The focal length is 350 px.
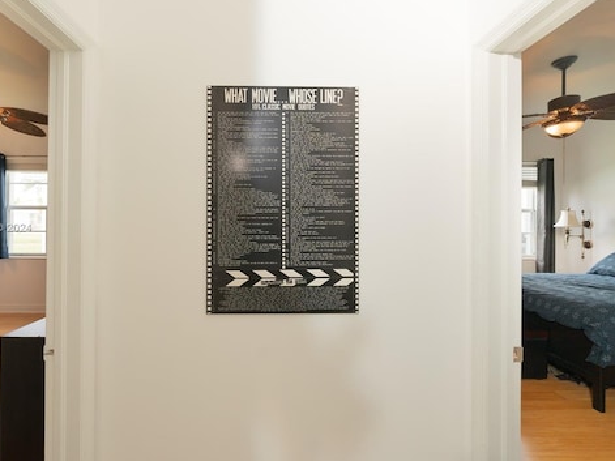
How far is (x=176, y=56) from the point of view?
53.7 inches

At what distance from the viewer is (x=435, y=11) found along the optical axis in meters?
1.45

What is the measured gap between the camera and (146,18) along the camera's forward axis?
135cm

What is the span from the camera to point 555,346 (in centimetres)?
323

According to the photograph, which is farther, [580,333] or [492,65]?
[580,333]

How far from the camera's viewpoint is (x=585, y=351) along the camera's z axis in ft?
9.31

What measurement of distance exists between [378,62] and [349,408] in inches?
55.3

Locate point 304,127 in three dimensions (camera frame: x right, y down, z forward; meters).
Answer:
(-0.02, -0.41, 1.40)

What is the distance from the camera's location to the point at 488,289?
1.39m

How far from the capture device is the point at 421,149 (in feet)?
4.80

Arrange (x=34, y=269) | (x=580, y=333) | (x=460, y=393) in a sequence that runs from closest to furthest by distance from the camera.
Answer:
(x=460, y=393) < (x=580, y=333) < (x=34, y=269)

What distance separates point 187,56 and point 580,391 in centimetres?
376

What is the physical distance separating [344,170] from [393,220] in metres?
0.29

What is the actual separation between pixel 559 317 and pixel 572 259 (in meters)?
3.12

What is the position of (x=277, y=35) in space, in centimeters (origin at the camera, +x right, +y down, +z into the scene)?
(-13, -79, 140)

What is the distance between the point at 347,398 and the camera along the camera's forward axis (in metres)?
1.44

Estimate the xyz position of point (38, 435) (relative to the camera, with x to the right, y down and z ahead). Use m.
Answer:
(-1.13, 0.85, 1.38)

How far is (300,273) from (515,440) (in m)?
1.02

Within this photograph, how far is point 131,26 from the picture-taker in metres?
1.34

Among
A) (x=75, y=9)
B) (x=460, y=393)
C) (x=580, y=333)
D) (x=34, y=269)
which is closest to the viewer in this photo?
(x=75, y=9)

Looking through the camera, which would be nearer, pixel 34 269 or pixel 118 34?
pixel 118 34

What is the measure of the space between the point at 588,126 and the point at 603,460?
4616 mm

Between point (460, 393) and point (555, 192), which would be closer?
point (460, 393)
